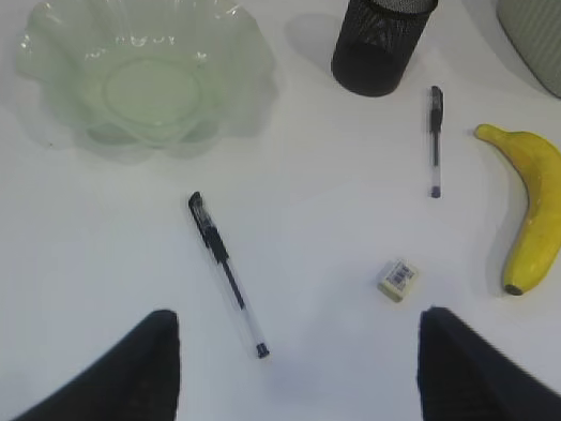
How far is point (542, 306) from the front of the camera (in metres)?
0.454

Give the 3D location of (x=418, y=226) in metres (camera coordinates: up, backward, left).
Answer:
(-0.015, -0.480, -0.126)

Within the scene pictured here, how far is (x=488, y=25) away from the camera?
2.206 feet

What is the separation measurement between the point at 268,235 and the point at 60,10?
282 millimetres

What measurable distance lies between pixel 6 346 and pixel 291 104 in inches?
13.03

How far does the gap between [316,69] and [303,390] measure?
1.127 feet

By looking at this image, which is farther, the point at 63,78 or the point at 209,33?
the point at 209,33

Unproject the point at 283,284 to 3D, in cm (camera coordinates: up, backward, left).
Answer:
(-6.0, -42.8, -0.2)

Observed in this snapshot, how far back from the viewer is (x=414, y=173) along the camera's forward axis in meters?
0.515

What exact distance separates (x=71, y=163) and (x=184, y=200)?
0.102 m

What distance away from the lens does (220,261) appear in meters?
0.426

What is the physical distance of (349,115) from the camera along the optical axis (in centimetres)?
54.5

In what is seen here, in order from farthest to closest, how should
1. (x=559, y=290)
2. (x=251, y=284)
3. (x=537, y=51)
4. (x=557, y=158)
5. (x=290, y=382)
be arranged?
(x=537, y=51), (x=557, y=158), (x=559, y=290), (x=251, y=284), (x=290, y=382)

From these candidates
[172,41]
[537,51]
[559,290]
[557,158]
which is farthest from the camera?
[537,51]

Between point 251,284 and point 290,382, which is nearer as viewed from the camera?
point 290,382

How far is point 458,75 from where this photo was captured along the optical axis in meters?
0.608

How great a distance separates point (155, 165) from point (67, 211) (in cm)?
8.3

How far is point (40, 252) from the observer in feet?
1.348

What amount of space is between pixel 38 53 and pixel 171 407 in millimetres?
440

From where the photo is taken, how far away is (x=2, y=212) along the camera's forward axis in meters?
0.424

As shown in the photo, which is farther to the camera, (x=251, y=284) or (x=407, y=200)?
(x=407, y=200)

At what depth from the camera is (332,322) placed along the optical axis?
41.6 cm

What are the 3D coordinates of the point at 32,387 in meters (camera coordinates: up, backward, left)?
(-0.118, -0.359, 0.165)
